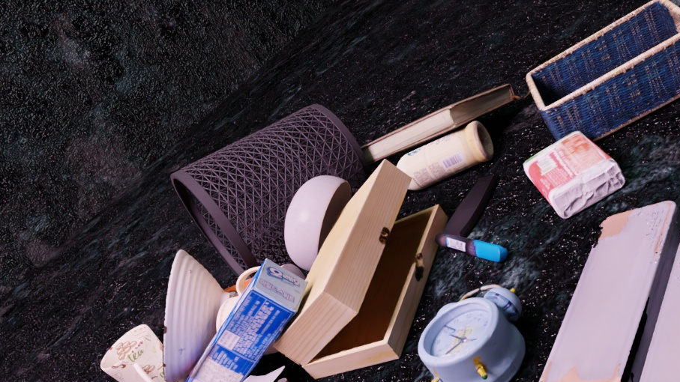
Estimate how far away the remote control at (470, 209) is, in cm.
85.8
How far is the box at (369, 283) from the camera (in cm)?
81.6
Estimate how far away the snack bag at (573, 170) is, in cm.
75.5
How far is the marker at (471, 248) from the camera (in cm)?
78.0
